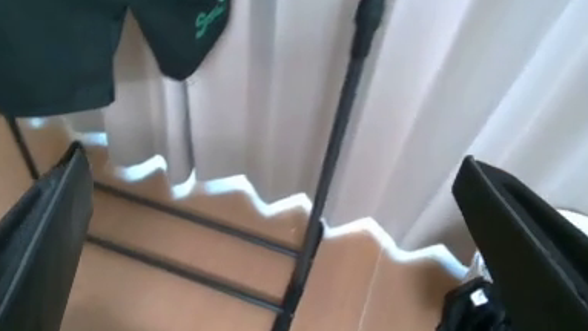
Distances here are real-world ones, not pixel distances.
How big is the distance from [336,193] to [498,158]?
0.36 meters

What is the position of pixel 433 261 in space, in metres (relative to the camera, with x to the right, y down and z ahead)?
(0.372, 0.260, 1.361)

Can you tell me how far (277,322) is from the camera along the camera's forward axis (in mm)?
1162

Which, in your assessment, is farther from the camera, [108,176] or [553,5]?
[108,176]

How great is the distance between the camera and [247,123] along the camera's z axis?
1.20 metres

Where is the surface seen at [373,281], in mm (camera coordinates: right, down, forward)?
(205, 304, 1299)

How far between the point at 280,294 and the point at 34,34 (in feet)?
2.82

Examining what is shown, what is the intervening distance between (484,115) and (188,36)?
53.8 centimetres

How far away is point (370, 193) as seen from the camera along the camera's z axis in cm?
125.4

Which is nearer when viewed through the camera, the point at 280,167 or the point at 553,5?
the point at 553,5

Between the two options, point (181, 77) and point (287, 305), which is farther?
point (287, 305)

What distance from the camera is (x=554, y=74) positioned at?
0.84m

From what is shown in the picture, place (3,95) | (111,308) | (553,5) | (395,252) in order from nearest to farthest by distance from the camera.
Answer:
(3,95) → (553,5) → (111,308) → (395,252)

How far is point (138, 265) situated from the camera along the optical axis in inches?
48.36

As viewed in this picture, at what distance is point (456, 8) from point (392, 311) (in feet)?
2.44

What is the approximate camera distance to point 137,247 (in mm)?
1263

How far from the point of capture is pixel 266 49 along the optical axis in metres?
0.97

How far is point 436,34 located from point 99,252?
0.94 meters

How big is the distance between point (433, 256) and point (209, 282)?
0.60m

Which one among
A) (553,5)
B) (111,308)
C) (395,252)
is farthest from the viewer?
(395,252)

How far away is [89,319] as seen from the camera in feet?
3.68

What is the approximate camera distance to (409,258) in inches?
53.22

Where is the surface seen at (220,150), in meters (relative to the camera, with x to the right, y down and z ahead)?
(-0.192, -0.037, 1.273)
